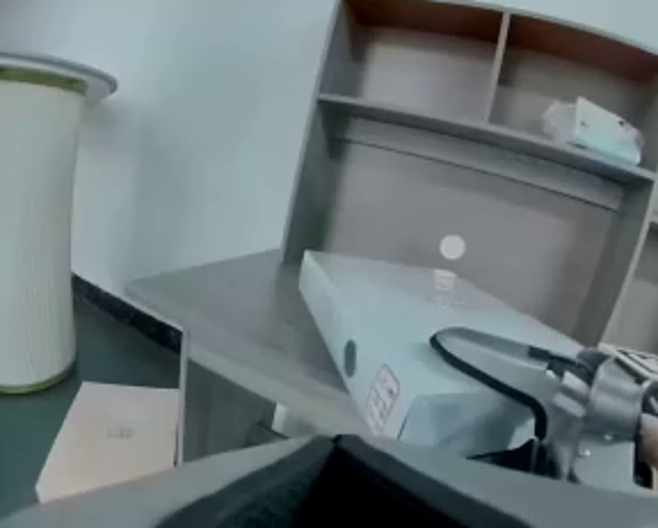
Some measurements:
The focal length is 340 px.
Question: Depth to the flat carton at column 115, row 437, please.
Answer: 58.7 cm.

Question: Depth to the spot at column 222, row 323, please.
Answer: 38.6 cm.

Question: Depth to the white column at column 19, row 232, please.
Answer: 60.5 cm.

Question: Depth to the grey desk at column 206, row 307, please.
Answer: 41.7 cm.

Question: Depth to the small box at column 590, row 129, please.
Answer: 45.9 cm.

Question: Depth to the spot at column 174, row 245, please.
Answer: 97.0 cm.

